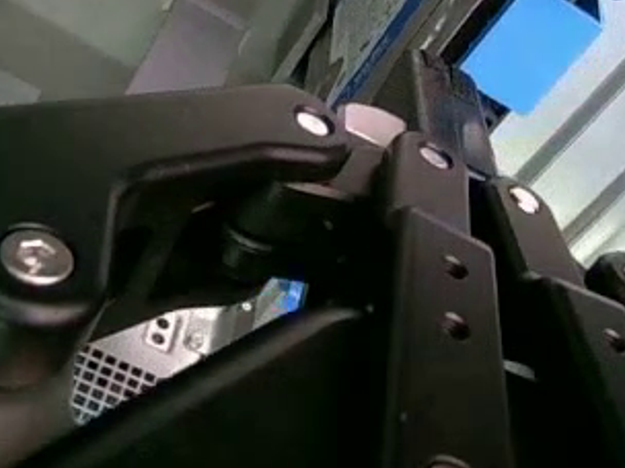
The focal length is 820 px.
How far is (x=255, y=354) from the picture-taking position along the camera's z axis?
0.082 m

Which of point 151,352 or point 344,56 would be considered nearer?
point 344,56

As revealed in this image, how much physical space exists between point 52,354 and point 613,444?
2.12 inches

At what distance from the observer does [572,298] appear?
0.326 ft

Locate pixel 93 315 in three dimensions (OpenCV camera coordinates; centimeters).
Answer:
(-1.9, 0.7, 7.4)

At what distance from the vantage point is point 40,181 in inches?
3.22

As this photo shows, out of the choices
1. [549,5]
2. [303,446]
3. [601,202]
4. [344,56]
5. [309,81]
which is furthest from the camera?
[601,202]

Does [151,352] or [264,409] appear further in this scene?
[151,352]

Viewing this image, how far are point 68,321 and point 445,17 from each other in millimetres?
126

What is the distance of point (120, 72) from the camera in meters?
0.346

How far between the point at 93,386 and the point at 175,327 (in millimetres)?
58

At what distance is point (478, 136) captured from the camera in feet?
0.456

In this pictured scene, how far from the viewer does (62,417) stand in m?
0.074

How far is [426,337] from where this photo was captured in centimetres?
8.1

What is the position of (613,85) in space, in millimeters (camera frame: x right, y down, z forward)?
(130, -64, 338)

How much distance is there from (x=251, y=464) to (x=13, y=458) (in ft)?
0.063

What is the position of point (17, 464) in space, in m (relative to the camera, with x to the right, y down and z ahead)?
(-0.023, 0.018, 0.067)

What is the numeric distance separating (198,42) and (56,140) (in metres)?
0.223

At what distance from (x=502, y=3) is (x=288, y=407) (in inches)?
4.45

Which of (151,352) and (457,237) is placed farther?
(151,352)

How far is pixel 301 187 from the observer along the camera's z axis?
10.8 centimetres

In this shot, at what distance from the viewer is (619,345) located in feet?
0.315

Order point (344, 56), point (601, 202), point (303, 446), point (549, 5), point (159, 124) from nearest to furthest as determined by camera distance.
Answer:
point (303, 446), point (159, 124), point (549, 5), point (344, 56), point (601, 202)
